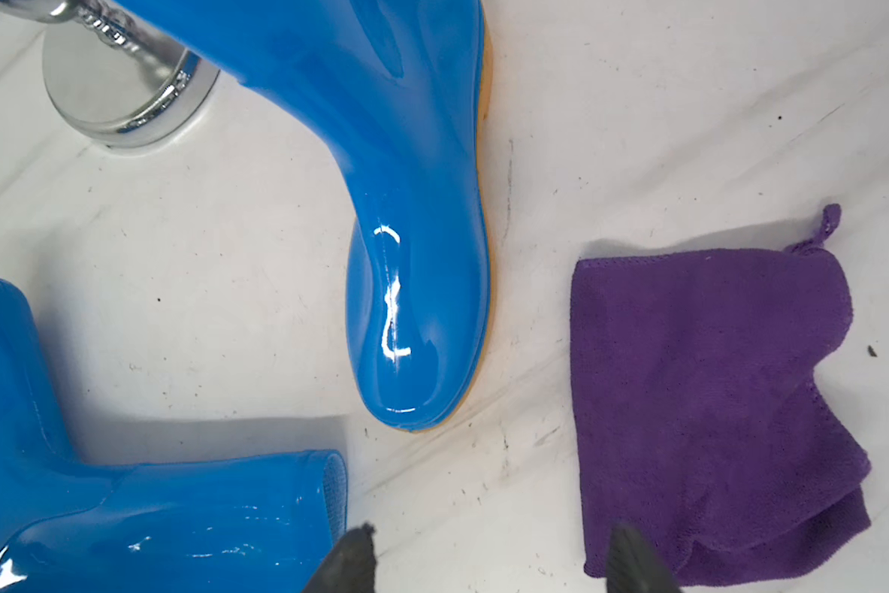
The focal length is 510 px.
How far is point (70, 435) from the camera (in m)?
0.345
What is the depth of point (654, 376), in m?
0.243
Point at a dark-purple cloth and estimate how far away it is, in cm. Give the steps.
Position in the image: (721, 456)
Edge pixels: (575, 417), (818, 390)
Span in the image = √((818 − 575)² + (417 − 390)²) = 244 px
Real span ≈ 11.6 cm
Distance from the camera = focal length × real span / span in the image = 510 × 11.6 / 244 = 24.2 cm
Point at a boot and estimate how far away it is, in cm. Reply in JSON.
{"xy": [74, 591], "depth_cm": 29.3}
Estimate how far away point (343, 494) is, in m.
0.292
